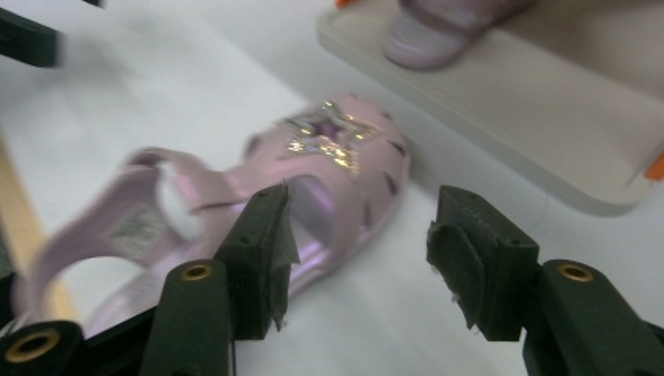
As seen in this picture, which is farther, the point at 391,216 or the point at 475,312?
the point at 391,216

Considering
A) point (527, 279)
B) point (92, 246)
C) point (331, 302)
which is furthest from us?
point (331, 302)

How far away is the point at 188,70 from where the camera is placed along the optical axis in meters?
0.259

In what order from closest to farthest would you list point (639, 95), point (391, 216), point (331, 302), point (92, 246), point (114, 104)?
1. point (92, 246)
2. point (331, 302)
3. point (391, 216)
4. point (639, 95)
5. point (114, 104)

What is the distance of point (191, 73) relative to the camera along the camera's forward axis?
0.256 m

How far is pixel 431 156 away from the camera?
0.202m

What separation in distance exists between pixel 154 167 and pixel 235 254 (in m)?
0.089

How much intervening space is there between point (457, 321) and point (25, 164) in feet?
0.874

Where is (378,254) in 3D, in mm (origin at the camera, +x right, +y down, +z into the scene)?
(23, 33, 170)

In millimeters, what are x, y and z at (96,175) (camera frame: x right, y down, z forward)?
(-143, -8, 206)

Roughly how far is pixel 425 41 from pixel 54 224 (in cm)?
24.7

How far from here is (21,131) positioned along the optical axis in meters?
0.230

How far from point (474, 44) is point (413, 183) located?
0.126m

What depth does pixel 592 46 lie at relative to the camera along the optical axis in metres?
0.239

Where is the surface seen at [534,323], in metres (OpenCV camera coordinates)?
(0.041, 0.027, 0.069)

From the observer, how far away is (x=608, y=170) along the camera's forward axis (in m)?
0.179

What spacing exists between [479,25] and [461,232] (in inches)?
7.90

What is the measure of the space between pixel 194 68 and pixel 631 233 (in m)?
0.293

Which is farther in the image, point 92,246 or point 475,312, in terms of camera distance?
point 92,246

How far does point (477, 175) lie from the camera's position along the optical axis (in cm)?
19.3

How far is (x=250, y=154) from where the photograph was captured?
5.72 inches

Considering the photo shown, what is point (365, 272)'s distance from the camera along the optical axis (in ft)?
0.543

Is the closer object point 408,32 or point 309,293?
point 309,293
